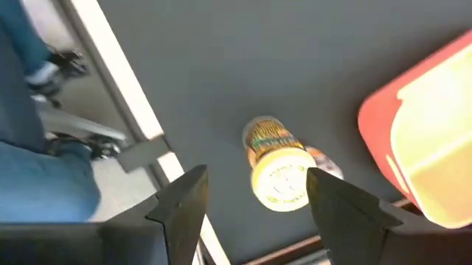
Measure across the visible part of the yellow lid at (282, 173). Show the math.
Physical span ≈ 5.0 cm
Edge pixels: (274, 210), (288, 147)
Span in pixels = sqrt((288 - 274)^2 + (210 - 147)^2) = 65 px
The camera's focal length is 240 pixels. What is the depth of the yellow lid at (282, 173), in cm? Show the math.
Distance from the camera = focal length * physical span / span in pixels = 240 * 5.0 / 65 = 18.5 cm
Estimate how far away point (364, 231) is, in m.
0.066
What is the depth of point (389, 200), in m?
0.311
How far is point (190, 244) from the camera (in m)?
0.078
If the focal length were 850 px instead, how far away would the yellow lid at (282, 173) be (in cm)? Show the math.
Distance from the camera = focal length * physical span / span in pixels = 850 * 5.0 / 65 = 65.4 cm
